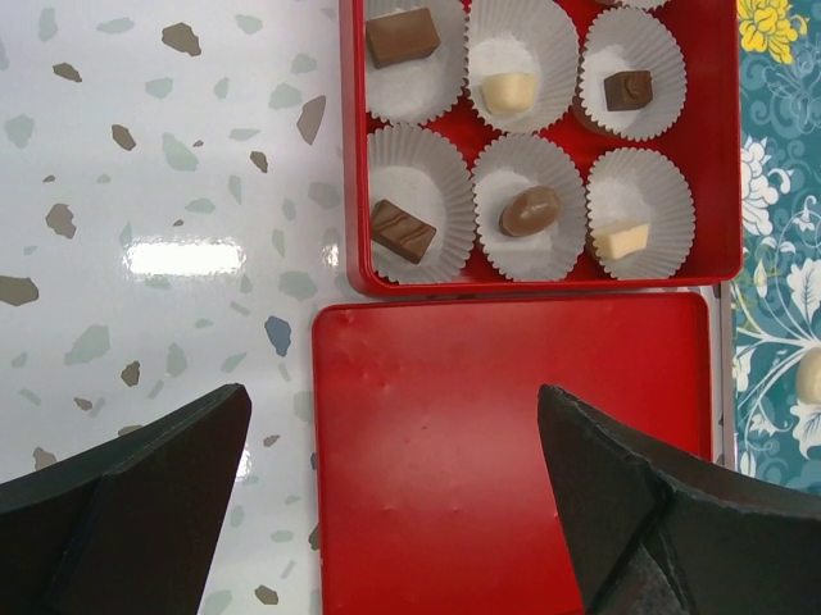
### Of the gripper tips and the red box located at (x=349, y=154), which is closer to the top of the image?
the red box located at (x=349, y=154)

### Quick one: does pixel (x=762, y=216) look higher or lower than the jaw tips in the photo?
higher

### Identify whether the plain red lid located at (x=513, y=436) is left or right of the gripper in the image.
right

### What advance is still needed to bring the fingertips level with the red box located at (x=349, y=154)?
13.5 centimeters

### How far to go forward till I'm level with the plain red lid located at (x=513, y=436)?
6.1 centimeters

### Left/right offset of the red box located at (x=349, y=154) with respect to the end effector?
2.4 centimeters to the left

